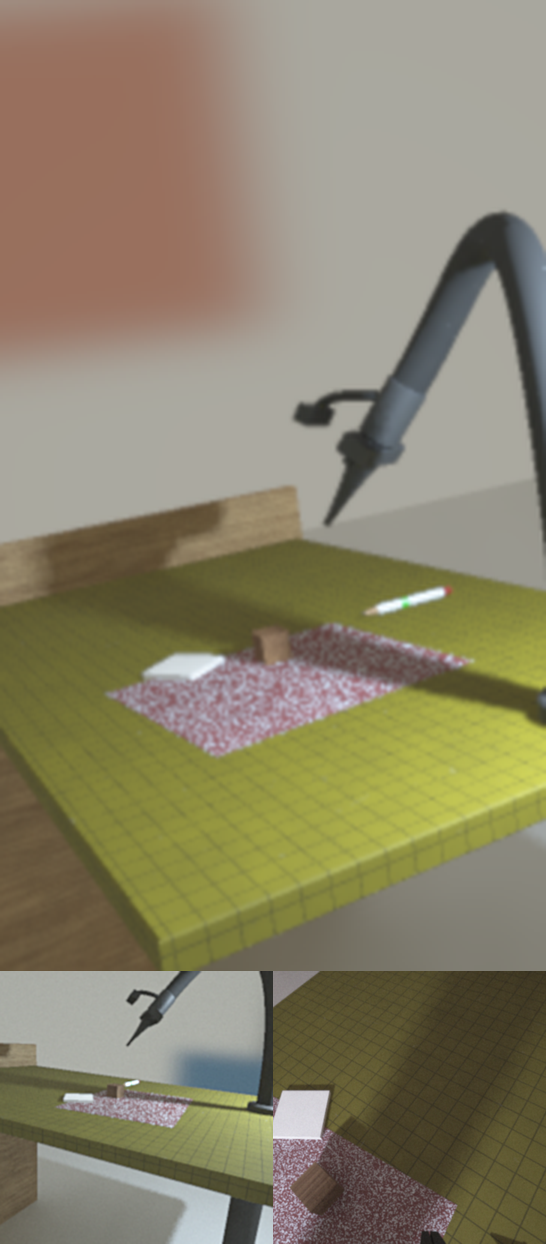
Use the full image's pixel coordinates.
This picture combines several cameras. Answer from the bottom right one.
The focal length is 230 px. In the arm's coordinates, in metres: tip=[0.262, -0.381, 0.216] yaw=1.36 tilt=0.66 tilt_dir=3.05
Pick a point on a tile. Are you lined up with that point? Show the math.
Tile: at (300, 1115)
Where the gripper would land, going straight down: (418, 1237)
Gap right in the picture ≈ -0.146 m
Gap up in the picture ≈ 0.137 m
Picture right, in the arm's axes = (cos(yaw), sin(yaw)) = (cos(1.36), sin(1.36)) = (0.209, 0.978)
Picture up, in the arm's axes = (-sin(yaw), cos(yaw)) = (-0.978, 0.209)
Move = gap right × picture right + gap up × picture up = -0.146 × (0.209, 0.978) + 0.137 × (-0.978, 0.209) = (-0.164, -0.114) m
Goal = tip + move = (0.262, -0.381) + (-0.164, -0.114) = (0.098, -0.495) m
Distance to move = √((-0.164)² + (-0.114)²) = 0.200 m
Lined up (within 0.02 m)? 0.200 ≥ 0.02, so no
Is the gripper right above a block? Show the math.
Block: at (317, 1189)
Where the gripper would land, going straight down: (418, 1237)
Gap right in the picture ≈ -0.098 m
Gap up in the picture ≈ 0.038 m
Picture right, in the arm's axes = (cos(yaw), sin(yaw)) = (cos(1.36), sin(1.36)) = (0.209, 0.978)
Picture up, in the arm's axes = (-sin(yaw), cos(yaw)) = (-0.978, 0.209)
Move = gap right × picture right + gap up × picture up = -0.098 × (0.209, 0.978) + 0.038 × (-0.978, 0.209) = (-0.058, -0.088) m
Goal = tip + move = (0.262, -0.381) + (-0.058, -0.088) = (0.204, -0.469) m
Distance to move = √((-0.058)² + (-0.088)²) = 0.105 m
Lined up (within 0.02 m)? 0.105 ≥ 0.02, so no
